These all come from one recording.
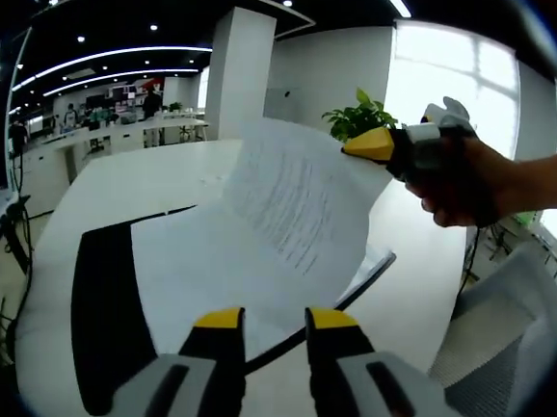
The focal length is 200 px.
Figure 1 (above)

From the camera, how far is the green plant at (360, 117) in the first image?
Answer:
Roughly 0.84 metres.
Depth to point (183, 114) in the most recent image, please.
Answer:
Roughly 4.36 metres.
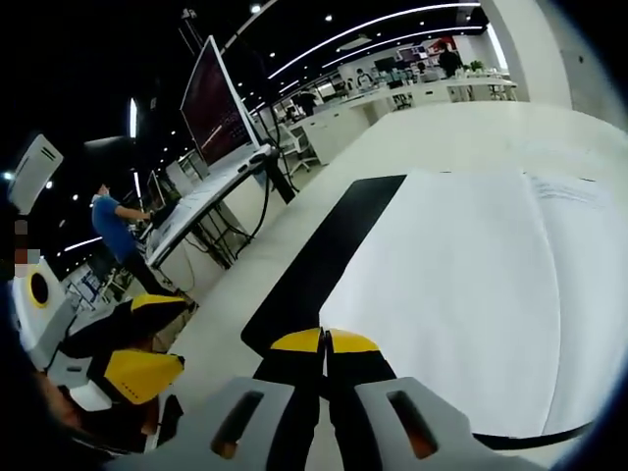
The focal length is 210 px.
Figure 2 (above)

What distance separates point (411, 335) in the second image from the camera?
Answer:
Roughly 0.13 metres.
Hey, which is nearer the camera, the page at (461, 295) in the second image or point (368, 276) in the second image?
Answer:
The page at (461, 295) in the second image.
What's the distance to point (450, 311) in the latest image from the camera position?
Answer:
Roughly 0.13 metres.
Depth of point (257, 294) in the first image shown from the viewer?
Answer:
Roughly 0.22 metres.
